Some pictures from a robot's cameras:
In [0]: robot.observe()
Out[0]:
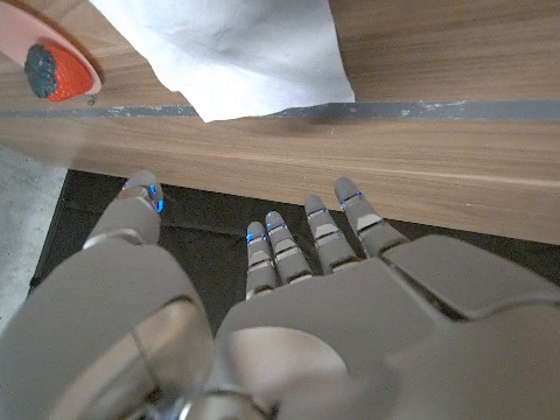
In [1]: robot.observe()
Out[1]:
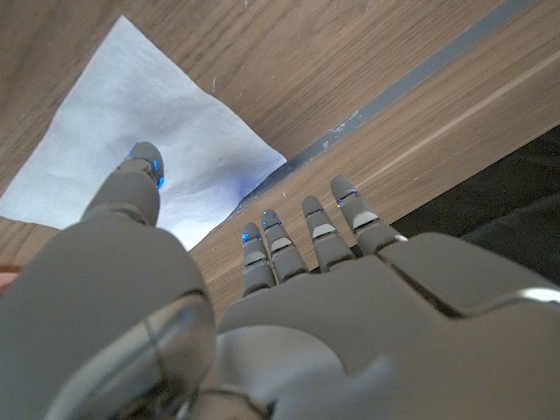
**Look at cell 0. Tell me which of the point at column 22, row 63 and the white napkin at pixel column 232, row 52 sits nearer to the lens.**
The white napkin at pixel column 232, row 52 is nearer the lens.

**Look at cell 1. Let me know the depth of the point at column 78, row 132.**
Approximately 13cm.

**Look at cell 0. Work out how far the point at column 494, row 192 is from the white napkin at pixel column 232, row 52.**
25cm or so.

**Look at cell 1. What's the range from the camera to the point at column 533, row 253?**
It's roughly 33cm from the lens.

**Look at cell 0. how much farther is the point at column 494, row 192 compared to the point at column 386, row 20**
Just about 11cm.

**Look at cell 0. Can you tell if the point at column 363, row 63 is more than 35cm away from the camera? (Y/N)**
N

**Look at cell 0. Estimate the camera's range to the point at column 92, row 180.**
Depth: 64cm.

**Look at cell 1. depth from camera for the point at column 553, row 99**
Somewhere near 29cm.

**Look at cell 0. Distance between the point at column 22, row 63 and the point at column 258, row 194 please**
About 32cm, straight-line.

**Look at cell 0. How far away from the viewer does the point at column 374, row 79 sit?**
17cm or so.

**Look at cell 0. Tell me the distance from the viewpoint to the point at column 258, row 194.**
It's 45cm away.

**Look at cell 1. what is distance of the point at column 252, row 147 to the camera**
Close to 19cm.

